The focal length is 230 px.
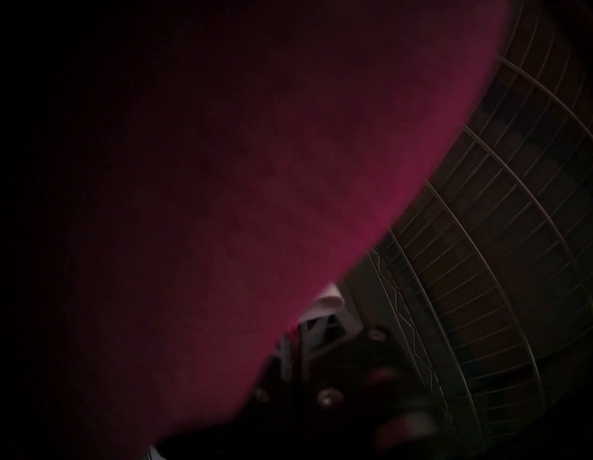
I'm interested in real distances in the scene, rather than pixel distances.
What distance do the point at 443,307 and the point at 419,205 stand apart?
12.9 cm

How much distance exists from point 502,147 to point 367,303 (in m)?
0.317

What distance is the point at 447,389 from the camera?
23.3 cm

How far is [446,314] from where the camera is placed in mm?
242

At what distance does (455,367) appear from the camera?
224mm

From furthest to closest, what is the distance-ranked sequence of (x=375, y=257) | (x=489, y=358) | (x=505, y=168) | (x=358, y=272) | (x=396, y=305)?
(x=358, y=272) → (x=375, y=257) → (x=396, y=305) → (x=489, y=358) → (x=505, y=168)

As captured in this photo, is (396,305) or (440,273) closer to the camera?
(440,273)

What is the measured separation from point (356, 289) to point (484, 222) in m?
0.275

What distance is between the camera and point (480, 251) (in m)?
0.201

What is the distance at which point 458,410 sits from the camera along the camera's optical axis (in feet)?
0.693

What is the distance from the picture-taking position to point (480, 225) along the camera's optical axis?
200mm

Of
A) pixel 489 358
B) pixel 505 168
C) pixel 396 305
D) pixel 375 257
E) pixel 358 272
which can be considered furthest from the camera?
pixel 358 272

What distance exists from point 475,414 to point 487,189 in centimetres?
25.0

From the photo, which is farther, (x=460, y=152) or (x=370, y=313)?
(x=370, y=313)

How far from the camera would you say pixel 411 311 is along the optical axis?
302 millimetres

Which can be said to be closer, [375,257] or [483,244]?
[483,244]

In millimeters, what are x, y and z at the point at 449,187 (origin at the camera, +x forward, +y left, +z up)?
(232, -172, 41)

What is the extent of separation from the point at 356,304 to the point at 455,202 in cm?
28.4

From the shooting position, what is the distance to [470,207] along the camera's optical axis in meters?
0.210

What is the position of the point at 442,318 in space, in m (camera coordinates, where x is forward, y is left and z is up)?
(0.251, -0.182, -0.114)

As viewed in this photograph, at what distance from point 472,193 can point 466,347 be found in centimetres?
16.9

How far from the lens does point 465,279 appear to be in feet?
0.720

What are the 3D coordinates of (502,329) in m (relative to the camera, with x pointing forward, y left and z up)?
(0.175, -0.201, -0.101)
